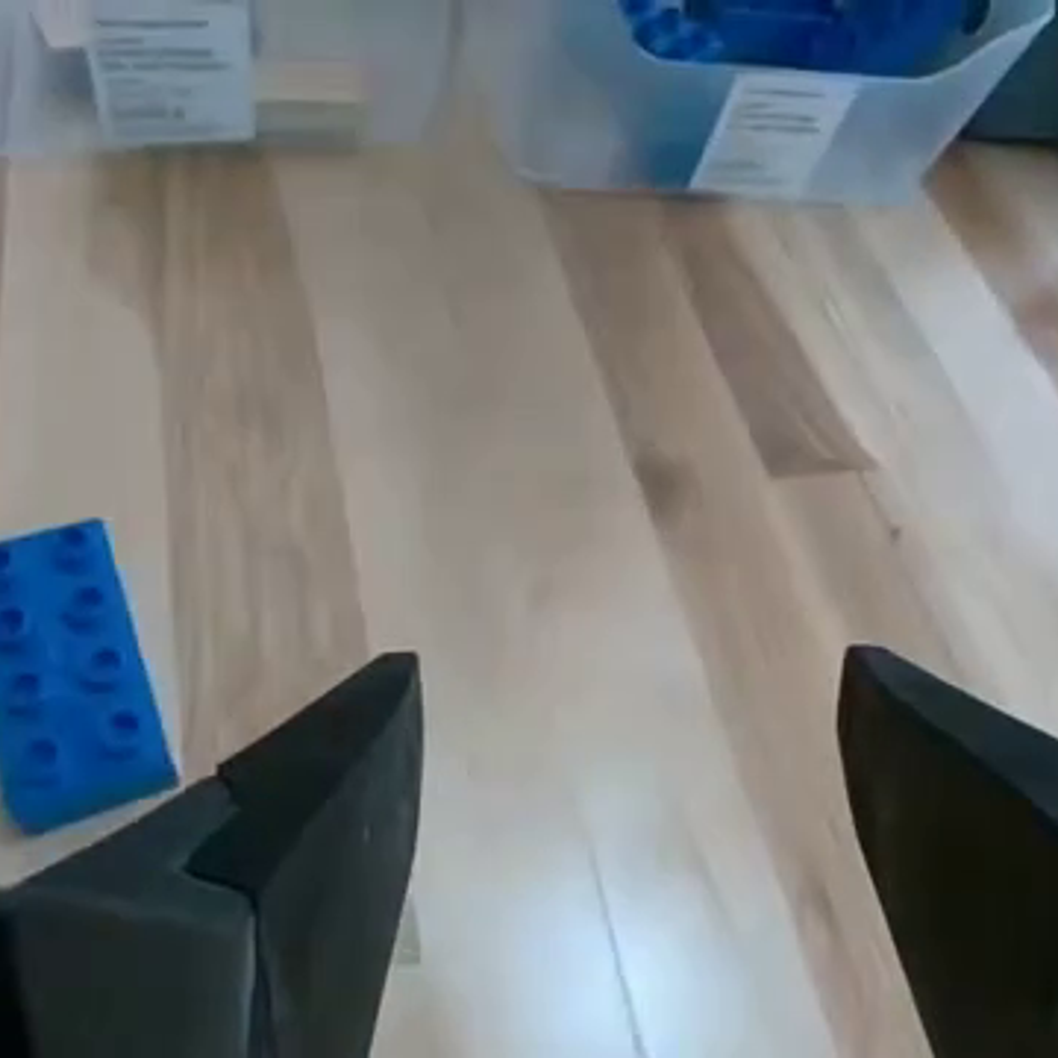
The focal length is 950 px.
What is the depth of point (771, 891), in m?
0.23
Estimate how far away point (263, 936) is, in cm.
6.3
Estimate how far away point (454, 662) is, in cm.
24.6
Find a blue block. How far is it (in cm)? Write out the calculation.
Pixel: (74, 721)
Edge pixels: (18, 538), (97, 812)
Size in the image = √((97 - 18)² + (812 - 538)²) = 285 px
Physical size ≈ 6.6 cm
Distance = focal length × physical size / size in the image = 950 × 6.6 / 285 = 22.0 cm
